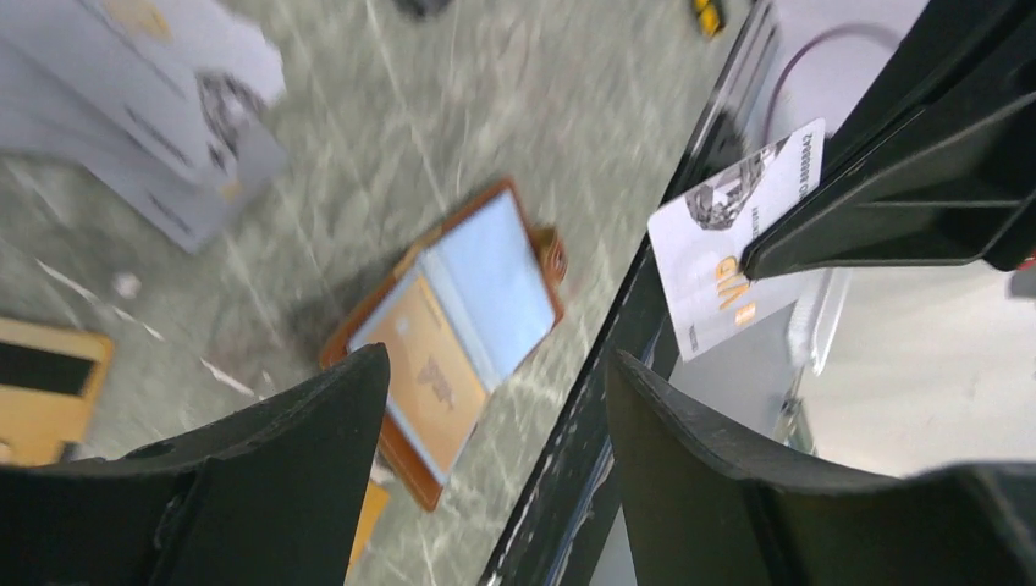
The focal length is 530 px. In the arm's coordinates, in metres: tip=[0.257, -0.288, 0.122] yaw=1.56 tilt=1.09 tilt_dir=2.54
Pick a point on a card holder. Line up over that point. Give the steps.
Card holder: pixel (422, 256)
Going straight down, the gripper lands at: (306, 323)
Gap right in the picture ≈ 0.057 m
Gap up in the picture ≈ 0.030 m
Picture right, in the arm's axes = (cos(yaw), sin(yaw)) = (cos(1.56), sin(1.56)) = (0.011, 1.000)
Picture up, in the arm's axes = (-sin(yaw), cos(yaw)) = (-1.000, 0.011)
Move = gap right × picture right + gap up × picture up = 0.057 × (0.011, 1.000) + 0.030 × (-1.000, 0.011) = (-0.029, 0.057) m
Target = tip + move = (0.257, -0.288) + (-0.029, 0.057) = (0.228, -0.231) m
Length of the move = √((-0.029)² + 0.057²) = 0.064 m
Lined up before moving (within 0.02 m)? 0.064 ≥ 0.02, so no
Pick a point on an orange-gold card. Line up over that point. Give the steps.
Orange-gold card: pixel (436, 391)
Going straight down, the gripper lands at: (306, 323)
Gap right in the picture ≈ 0.057 m
Gap up in the picture ≈ -0.035 m
Picture right, in the arm's axes = (cos(yaw), sin(yaw)) = (cos(1.56), sin(1.56)) = (0.011, 1.000)
Picture up, in the arm's axes = (-sin(yaw), cos(yaw)) = (-1.000, 0.011)
Move = gap right × picture right + gap up × picture up = 0.057 × (0.011, 1.000) + (-0.035) × (-1.000, 0.011) = (0.036, 0.057) m
Target = tip + move = (0.257, -0.288) + (0.036, 0.057) = (0.293, -0.231) m
Length of the move = √(0.036² + 0.057²) = 0.067 m
Lined up before moving (within 0.02 m)? 0.067 ≥ 0.02, so no
